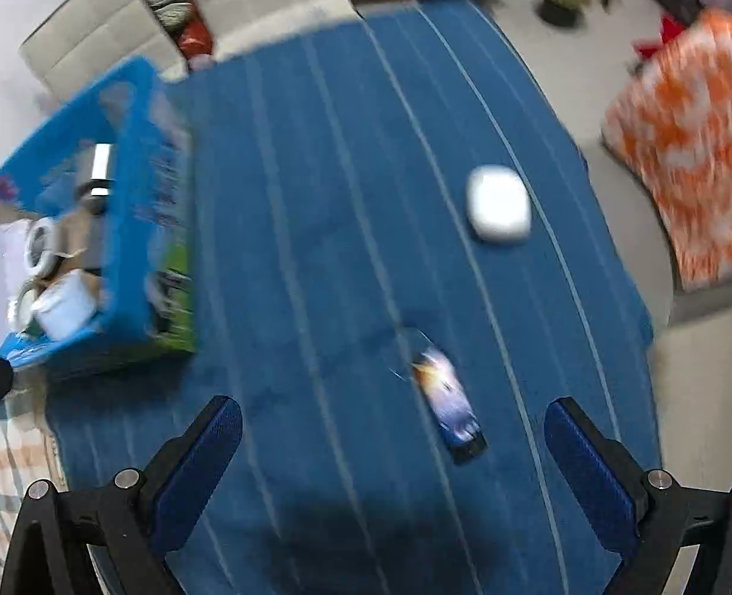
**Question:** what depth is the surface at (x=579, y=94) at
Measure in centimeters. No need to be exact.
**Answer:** 107 cm

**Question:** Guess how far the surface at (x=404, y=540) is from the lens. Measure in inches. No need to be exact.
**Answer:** 9 in

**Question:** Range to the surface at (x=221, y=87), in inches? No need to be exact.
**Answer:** 14 in

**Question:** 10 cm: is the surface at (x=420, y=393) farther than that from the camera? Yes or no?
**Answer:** yes

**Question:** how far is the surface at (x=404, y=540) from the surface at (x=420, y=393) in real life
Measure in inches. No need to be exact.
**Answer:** 5 in

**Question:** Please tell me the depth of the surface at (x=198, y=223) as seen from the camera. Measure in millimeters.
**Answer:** 321 mm

